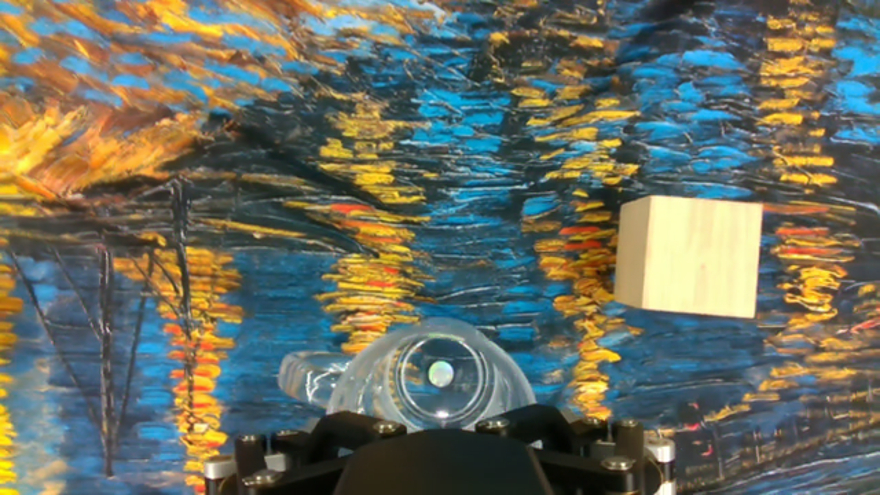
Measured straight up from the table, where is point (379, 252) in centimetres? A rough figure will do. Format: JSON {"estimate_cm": 0}
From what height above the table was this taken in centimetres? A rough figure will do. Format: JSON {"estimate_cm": 39}
